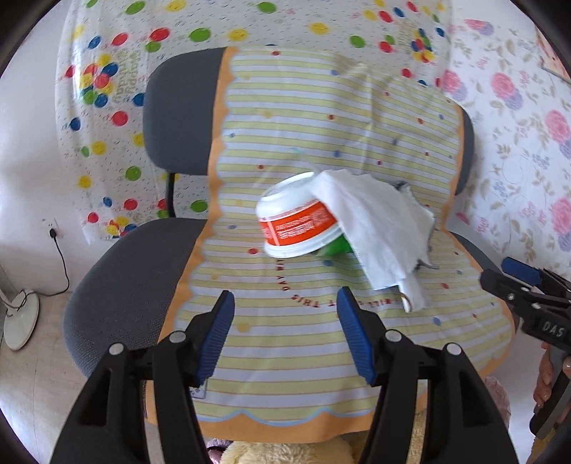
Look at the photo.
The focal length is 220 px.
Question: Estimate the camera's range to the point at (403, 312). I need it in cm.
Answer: 25.3 cm

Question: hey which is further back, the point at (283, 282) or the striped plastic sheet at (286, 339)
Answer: The point at (283, 282)

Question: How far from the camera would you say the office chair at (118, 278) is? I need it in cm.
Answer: 25.6 cm

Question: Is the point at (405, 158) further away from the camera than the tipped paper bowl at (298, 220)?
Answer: Yes

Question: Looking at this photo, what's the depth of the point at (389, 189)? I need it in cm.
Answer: 29.7 cm

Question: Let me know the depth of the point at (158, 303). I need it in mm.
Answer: 241 mm

